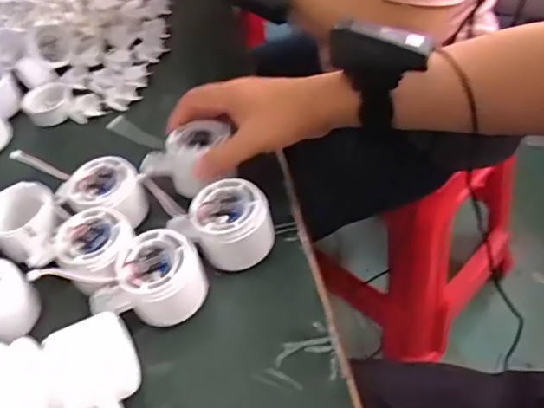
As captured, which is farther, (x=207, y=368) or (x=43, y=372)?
(x=207, y=368)

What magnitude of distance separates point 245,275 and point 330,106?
0.150 meters

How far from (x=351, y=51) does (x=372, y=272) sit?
95.3cm

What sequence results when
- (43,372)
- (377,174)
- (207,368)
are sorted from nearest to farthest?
1. (43,372)
2. (207,368)
3. (377,174)

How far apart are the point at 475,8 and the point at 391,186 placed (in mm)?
248

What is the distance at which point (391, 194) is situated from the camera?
2.492ft

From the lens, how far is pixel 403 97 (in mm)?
399

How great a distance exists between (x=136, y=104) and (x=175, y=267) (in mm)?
277

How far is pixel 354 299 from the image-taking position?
1073mm

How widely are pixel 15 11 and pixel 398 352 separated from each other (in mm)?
942

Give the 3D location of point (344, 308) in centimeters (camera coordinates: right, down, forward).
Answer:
(14.0, 20.5, 106.5)

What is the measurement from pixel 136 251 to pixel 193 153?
0.102 m

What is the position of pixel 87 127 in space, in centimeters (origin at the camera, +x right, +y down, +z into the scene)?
(-20.5, -8.5, 57.0)

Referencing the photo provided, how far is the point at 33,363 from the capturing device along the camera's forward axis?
34.0 centimetres

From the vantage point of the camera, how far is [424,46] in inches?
14.81

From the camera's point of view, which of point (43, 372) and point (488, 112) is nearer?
point (43, 372)

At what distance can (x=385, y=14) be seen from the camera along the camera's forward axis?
0.518 meters

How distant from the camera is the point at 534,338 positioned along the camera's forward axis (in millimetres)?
1213

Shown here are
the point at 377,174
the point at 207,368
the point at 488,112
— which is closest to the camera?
the point at 207,368

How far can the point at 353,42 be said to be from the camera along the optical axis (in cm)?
37.7

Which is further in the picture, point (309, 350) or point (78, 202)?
point (78, 202)

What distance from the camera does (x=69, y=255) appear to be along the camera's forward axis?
401 mm

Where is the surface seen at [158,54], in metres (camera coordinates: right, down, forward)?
(-0.141, -0.186, 0.638)
